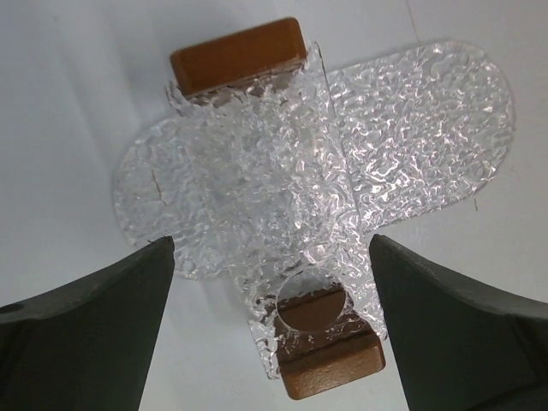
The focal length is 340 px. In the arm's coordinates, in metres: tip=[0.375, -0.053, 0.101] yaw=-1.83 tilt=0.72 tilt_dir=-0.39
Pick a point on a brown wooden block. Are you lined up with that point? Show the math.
Brown wooden block: pixel (271, 47)
Spot straight below the gripper: (267, 233)
Gap right in the picture ≈ 0.002 m
Gap up in the picture ≈ 0.087 m
Picture right, in the arm's axes = (cos(yaw), sin(yaw)) = (cos(-1.83), sin(-1.83)) = (-0.256, -0.967)
Picture up, in the arm's axes = (-sin(yaw), cos(yaw)) = (0.967, -0.256)
Move = gap right × picture right + gap up × picture up = 0.002 × (-0.256, -0.967) + 0.087 × (0.967, -0.256) = (0.084, -0.024) m
Target = tip + move = (0.375, -0.053) + (0.084, -0.024) = (0.459, -0.077) m
Distance to move = √(0.084² + (-0.024)²) = 0.087 m
Lined up (within 0.02 m)? 0.087 ≥ 0.02, so no
